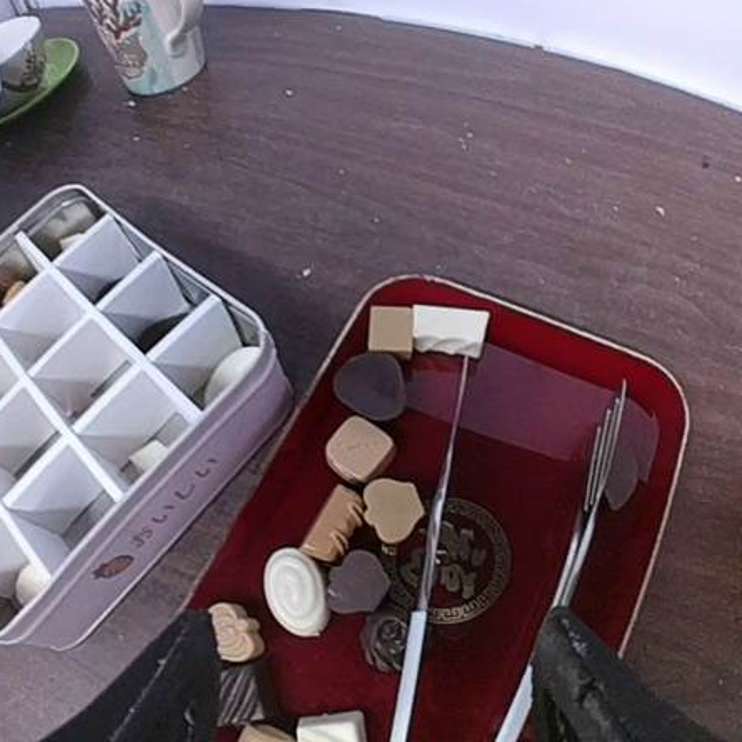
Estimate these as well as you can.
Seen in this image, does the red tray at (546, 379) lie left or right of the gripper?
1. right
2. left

1. right

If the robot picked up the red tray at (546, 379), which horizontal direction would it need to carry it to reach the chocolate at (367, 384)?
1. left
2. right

1. left

